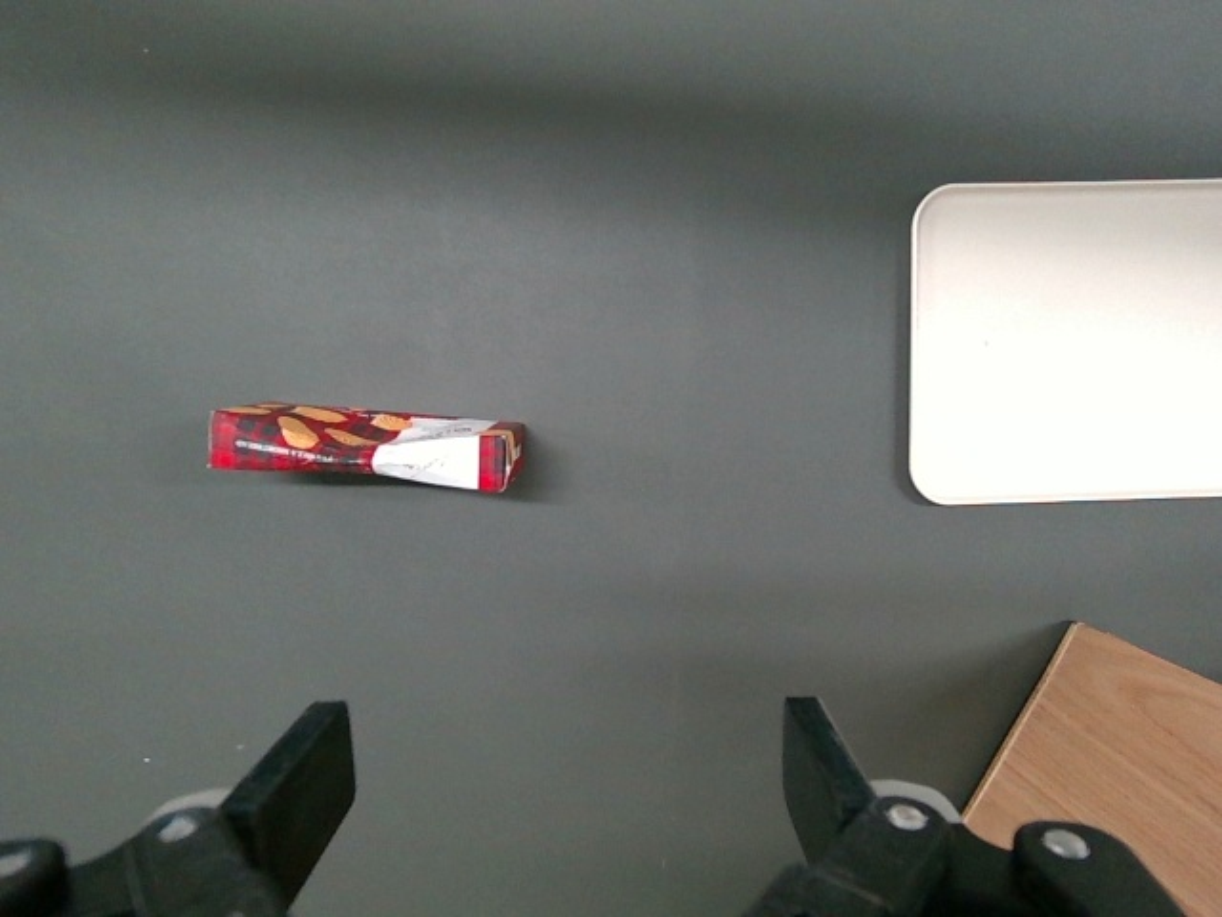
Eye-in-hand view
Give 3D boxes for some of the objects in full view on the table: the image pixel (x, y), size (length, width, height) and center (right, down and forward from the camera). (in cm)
- red snack box: [466, 453], [21.5, 4.8, 11.1], [-17.5, -1.4, 57.1] cm

